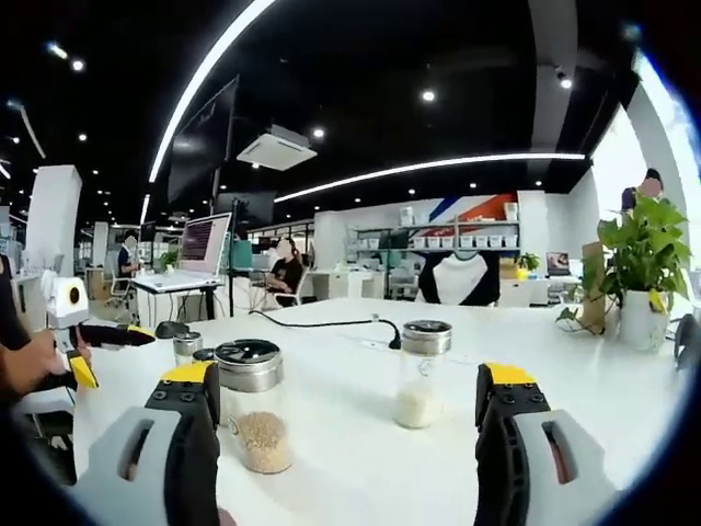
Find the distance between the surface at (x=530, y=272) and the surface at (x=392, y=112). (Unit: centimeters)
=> 274.2 centimeters
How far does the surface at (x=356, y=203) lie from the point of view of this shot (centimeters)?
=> 577.6 centimeters
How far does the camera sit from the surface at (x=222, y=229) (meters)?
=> 0.728 meters
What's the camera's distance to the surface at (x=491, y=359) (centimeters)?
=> 36.0 centimeters
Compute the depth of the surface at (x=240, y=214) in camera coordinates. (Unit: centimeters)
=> 187.5 centimeters
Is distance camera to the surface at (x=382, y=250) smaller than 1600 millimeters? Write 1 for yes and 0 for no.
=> 0
